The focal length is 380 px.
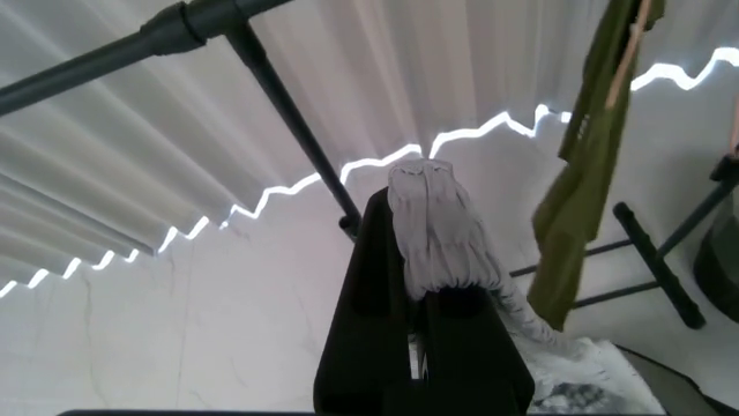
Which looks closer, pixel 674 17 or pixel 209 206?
pixel 674 17

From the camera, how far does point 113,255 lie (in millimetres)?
1760

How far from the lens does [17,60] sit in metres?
0.949

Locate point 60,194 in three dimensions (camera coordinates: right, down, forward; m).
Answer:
(-1.105, -0.050, 1.343)

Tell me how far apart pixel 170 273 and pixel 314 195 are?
71.4 cm

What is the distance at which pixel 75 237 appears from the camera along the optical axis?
1.596 metres

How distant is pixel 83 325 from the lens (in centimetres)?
162.4

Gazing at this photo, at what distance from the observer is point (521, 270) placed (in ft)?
3.969

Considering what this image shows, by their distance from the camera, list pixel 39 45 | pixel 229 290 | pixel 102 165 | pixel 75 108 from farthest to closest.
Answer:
pixel 229 290
pixel 102 165
pixel 75 108
pixel 39 45

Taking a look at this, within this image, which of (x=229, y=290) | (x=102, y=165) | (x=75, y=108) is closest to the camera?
(x=75, y=108)

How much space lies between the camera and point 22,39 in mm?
918

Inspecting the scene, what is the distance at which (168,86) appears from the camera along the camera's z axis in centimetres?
111.8

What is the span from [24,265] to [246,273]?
1.094 metres

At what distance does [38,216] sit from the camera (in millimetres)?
1449

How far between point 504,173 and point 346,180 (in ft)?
2.041

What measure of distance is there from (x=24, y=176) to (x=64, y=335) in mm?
783

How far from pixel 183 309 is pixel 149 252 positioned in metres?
0.361

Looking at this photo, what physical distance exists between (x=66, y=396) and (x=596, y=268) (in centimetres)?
200.0

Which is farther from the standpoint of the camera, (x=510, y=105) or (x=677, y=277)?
(x=510, y=105)

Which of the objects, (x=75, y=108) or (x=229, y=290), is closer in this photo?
(x=75, y=108)

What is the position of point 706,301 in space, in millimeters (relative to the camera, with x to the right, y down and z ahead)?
(934, 256, 1035)

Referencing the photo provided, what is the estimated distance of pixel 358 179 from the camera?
1585 millimetres

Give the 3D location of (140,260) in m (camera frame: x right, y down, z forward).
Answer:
(-1.035, 0.237, 1.706)
